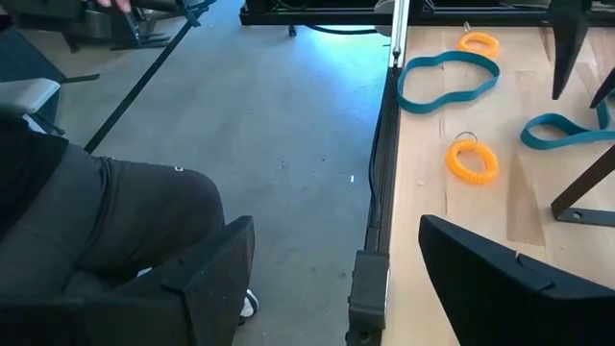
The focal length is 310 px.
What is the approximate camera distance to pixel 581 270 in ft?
0.84

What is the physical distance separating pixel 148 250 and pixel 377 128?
518mm

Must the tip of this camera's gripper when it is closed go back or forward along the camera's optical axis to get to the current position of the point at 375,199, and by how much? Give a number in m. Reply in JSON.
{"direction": "forward", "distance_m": 0.197}

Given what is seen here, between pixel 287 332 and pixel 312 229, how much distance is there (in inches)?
15.04

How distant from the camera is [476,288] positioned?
0.08 metres

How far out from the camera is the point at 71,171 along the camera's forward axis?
1.785ft

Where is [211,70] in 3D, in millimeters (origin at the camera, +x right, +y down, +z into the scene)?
(-646, -644, 1967)

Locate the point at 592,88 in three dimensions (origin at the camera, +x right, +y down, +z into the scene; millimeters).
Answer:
(336, -101, 373)

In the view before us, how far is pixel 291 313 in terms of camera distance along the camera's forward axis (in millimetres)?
1063

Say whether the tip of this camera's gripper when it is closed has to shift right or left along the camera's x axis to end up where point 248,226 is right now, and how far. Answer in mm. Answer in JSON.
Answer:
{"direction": "left", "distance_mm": 31}

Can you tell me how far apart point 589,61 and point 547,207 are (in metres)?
0.25

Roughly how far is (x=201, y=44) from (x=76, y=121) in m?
0.92

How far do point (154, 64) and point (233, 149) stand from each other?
41.44 inches

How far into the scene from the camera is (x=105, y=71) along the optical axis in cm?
211.7

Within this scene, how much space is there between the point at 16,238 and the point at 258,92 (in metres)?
1.43

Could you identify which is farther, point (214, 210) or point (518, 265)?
point (214, 210)

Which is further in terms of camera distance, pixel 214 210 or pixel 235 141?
pixel 235 141

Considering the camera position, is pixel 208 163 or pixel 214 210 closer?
pixel 214 210

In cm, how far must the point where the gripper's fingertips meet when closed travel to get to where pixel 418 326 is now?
18.6

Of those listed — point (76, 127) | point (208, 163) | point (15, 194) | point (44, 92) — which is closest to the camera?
point (15, 194)

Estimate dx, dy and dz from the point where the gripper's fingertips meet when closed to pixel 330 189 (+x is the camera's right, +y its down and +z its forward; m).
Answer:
(0.059, 0.056, 1.239)

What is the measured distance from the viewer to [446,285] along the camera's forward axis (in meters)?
0.09

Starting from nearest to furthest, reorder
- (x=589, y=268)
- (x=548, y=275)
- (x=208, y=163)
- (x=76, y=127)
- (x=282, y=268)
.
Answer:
(x=548, y=275) → (x=589, y=268) → (x=282, y=268) → (x=208, y=163) → (x=76, y=127)

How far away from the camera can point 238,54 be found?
203.2cm

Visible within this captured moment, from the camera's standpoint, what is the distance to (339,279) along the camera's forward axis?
1.12 meters

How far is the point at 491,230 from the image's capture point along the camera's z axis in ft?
0.94

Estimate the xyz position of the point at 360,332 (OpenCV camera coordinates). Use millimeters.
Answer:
(37, 126, 245)
